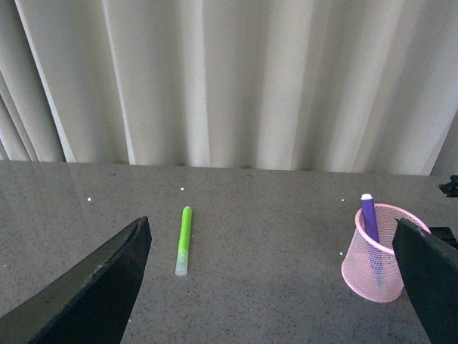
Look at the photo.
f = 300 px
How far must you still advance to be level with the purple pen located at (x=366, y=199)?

roughly 23.1 centimeters

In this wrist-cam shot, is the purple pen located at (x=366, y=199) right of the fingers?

yes

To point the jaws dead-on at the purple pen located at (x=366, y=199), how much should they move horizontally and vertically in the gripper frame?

right by 15.0 centimeters, down by 15.7 centimeters

